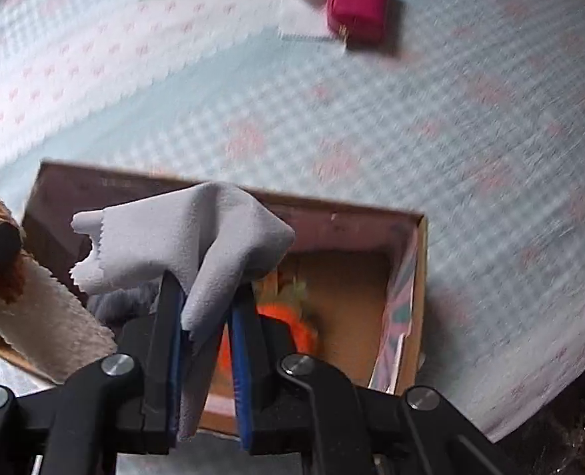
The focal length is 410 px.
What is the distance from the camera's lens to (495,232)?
372 millimetres

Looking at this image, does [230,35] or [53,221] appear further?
[230,35]

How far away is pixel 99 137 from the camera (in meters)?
0.401

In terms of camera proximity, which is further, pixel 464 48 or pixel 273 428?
pixel 464 48

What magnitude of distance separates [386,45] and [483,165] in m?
0.172

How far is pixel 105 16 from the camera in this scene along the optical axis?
1.441 feet

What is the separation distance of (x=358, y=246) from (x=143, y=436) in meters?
0.298

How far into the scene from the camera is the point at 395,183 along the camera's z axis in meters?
0.387

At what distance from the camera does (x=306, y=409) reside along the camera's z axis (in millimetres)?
74

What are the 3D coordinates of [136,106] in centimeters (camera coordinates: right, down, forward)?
(-17.0, -14.5, 41.1)

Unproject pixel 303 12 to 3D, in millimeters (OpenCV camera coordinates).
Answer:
(23, -262, 431)

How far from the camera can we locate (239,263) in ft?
0.377

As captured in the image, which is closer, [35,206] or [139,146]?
[35,206]

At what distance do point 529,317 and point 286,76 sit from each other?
0.358 m

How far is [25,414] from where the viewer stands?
0.195ft

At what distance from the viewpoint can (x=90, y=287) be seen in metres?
0.127

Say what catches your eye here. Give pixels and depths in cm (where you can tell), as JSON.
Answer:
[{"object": "box", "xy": [409, 261], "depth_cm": 29.4}, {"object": "orange fluffy ball", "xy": [289, 318]}]

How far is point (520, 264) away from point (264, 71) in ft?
1.111
